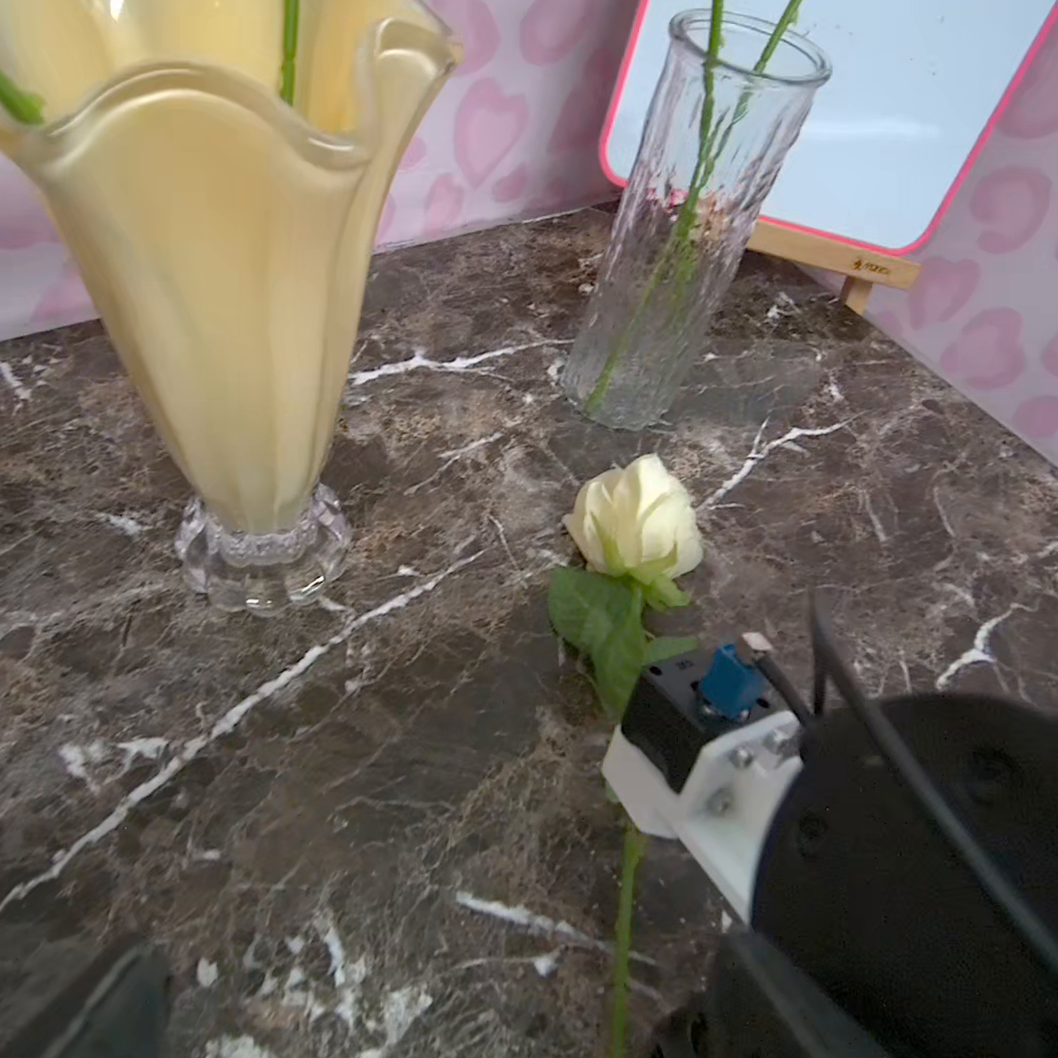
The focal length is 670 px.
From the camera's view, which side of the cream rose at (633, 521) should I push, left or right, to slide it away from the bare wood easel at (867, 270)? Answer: right
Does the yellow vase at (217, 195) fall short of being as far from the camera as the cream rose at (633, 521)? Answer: yes
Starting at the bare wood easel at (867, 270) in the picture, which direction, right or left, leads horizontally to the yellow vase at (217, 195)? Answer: left
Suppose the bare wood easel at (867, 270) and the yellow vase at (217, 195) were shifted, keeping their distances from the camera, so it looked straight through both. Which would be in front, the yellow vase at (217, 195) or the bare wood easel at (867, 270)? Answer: the yellow vase
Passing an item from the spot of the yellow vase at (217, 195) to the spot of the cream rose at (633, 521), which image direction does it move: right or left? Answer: right
